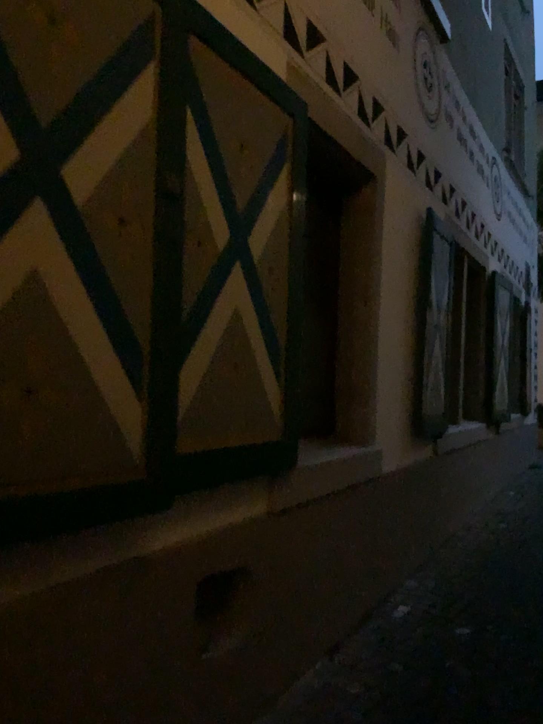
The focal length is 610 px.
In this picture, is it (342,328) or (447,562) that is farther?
(447,562)

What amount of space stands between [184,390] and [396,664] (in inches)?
69.7

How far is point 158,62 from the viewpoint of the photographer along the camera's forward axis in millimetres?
1645

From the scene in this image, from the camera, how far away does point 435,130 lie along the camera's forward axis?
4574 millimetres

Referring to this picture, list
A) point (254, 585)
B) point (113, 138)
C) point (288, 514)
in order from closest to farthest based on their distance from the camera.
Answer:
point (113, 138)
point (254, 585)
point (288, 514)

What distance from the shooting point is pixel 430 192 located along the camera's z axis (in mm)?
4371

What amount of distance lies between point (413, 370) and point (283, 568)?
1956 mm

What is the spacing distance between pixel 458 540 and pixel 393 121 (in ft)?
10.1

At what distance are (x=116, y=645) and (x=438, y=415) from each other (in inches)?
132

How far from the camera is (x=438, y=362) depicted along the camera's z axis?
4.45m

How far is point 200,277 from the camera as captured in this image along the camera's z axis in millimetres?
1911

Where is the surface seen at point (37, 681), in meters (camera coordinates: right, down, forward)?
(-0.55, 0.77, 1.42)

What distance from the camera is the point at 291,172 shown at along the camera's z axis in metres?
2.48

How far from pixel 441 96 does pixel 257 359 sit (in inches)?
136

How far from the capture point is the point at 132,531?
5.68 feet

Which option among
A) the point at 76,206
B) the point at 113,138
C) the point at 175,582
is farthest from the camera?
the point at 175,582

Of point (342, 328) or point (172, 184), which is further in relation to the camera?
point (342, 328)

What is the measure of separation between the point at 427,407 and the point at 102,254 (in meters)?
3.27

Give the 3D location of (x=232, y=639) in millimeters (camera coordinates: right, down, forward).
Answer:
(-139, 1033, 2195)

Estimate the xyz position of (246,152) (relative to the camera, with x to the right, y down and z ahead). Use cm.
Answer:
(-9, -71, 215)

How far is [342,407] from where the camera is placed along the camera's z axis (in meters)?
3.41

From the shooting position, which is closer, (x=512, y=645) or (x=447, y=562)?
(x=512, y=645)

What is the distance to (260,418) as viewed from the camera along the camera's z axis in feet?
7.39
